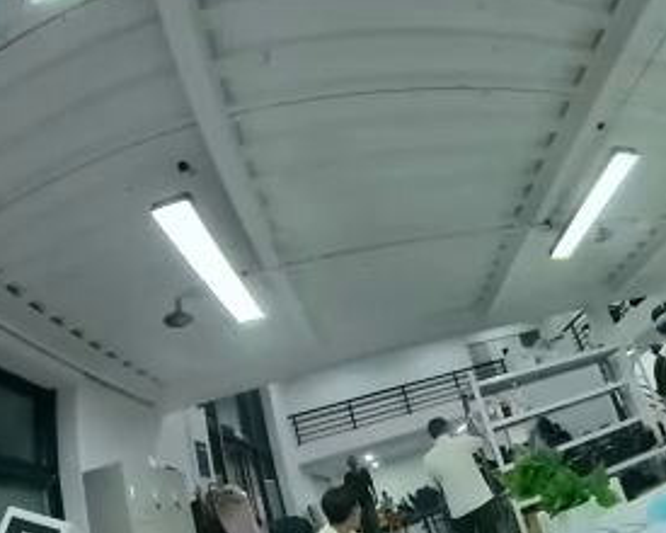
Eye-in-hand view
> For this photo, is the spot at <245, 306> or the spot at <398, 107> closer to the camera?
The nearer one is the spot at <398, 107>.
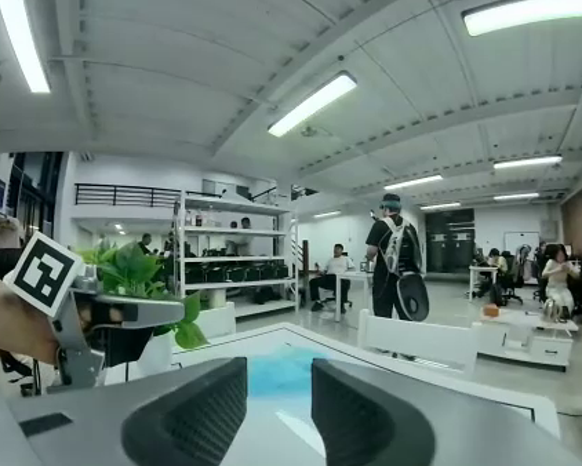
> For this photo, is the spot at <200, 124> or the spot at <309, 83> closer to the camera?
The nearer one is the spot at <309, 83>.
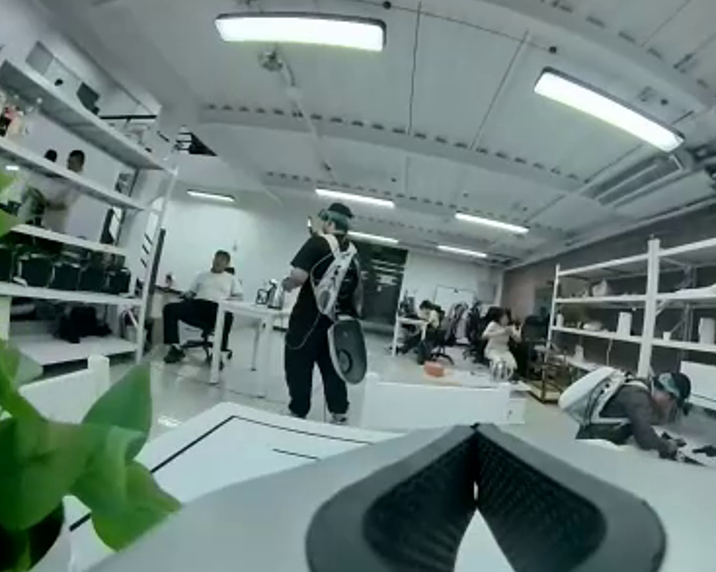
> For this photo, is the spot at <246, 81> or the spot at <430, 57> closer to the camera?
The nearer one is the spot at <430, 57>.
